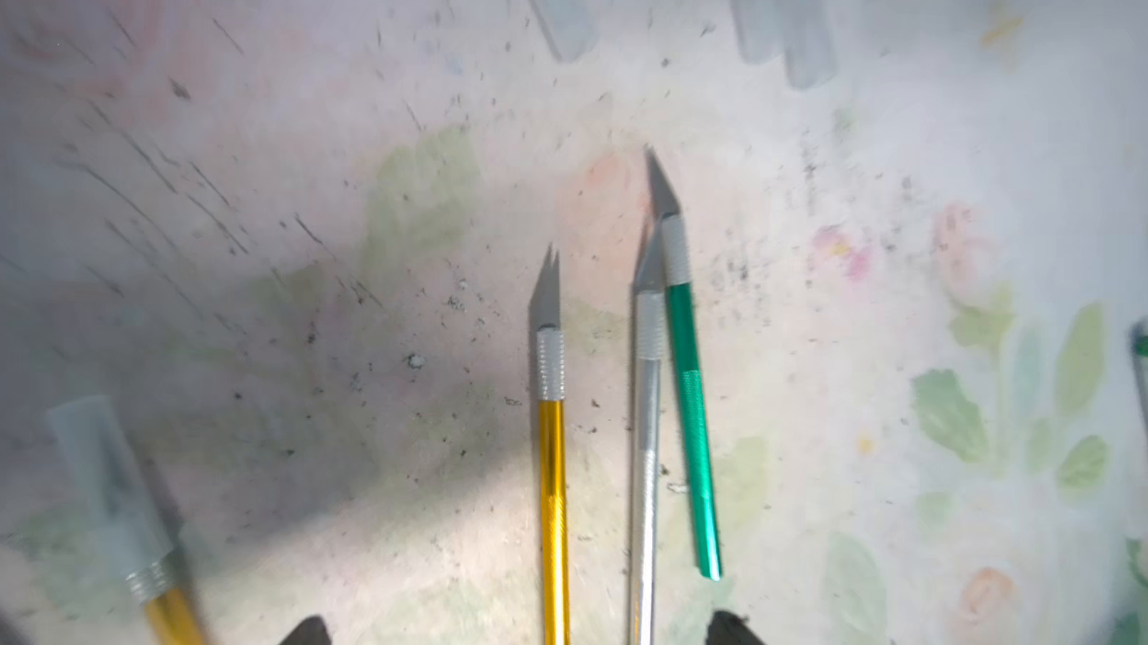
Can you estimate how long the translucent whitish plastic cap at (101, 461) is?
close to 41 mm
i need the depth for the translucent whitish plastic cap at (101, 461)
It's about 115 mm away.
